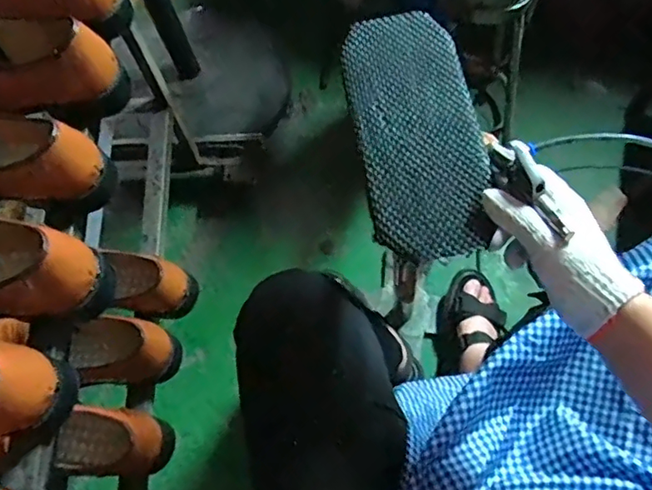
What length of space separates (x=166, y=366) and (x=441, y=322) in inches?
21.04

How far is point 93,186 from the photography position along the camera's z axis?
1.850 ft

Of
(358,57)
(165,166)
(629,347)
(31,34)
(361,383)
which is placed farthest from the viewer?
(165,166)

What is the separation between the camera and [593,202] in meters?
1.120

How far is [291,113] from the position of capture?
1297mm

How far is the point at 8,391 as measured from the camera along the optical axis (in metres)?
0.448

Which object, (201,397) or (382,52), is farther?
(201,397)

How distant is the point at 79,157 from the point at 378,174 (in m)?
0.303

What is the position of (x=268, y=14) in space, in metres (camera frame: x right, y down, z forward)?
(-0.178, -0.727, 1.724)

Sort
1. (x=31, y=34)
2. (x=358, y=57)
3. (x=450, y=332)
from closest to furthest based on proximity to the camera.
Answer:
(x=358, y=57) → (x=31, y=34) → (x=450, y=332)

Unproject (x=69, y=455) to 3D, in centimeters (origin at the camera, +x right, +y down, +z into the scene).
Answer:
(-31.6, 26.1, 70.7)

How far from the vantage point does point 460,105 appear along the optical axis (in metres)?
0.454

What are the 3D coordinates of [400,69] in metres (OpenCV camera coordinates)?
(0.067, -0.157, 0.478)

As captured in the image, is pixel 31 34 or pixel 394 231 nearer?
pixel 394 231

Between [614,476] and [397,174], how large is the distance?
0.354 meters

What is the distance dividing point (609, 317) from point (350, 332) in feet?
0.880

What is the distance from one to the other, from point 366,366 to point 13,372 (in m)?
0.312

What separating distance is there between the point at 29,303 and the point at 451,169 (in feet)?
1.258

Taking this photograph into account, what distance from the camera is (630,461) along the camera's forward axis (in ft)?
1.589

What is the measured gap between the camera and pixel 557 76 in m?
1.248

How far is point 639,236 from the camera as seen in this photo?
1172 millimetres

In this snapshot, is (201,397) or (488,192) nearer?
(488,192)

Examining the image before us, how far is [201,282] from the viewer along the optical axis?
3.690ft
